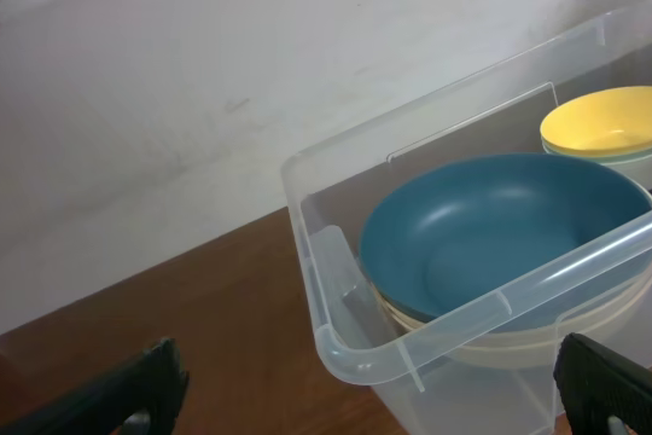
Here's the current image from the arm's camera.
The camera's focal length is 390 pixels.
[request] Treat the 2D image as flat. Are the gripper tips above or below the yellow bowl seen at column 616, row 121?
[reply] below
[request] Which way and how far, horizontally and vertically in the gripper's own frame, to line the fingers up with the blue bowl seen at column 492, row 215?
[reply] right 10.8 cm, then down 8.4 cm
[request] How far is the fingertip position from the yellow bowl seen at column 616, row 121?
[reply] 41.7 cm
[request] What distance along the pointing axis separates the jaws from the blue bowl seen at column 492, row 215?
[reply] 25.4 cm
